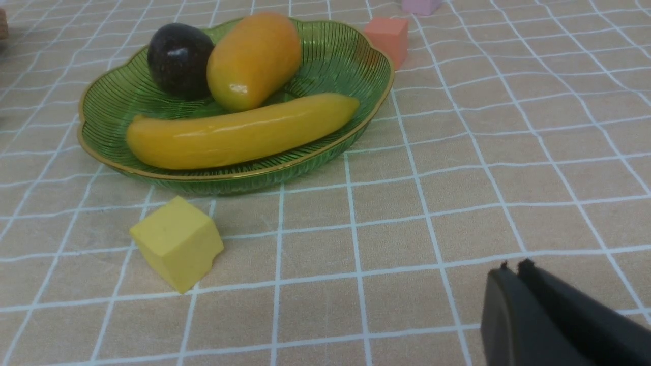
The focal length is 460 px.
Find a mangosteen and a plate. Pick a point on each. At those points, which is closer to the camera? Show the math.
Mangosteen: pixel (181, 46), depth ≈ 37.7 cm
Plate: pixel (347, 67), depth ≈ 42.4 cm
Comparison: 37.7 < 42.4
Closer to the camera: mangosteen
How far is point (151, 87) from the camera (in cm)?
42.0
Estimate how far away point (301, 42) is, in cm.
44.7
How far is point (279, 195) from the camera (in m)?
0.328
